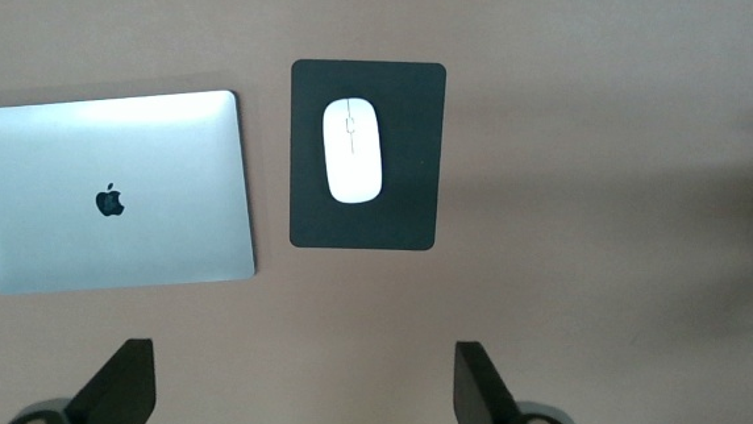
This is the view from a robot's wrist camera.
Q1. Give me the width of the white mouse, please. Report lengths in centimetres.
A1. 5.6 centimetres

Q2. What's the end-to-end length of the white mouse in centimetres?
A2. 10.9 centimetres

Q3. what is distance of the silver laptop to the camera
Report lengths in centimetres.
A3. 55.8 centimetres

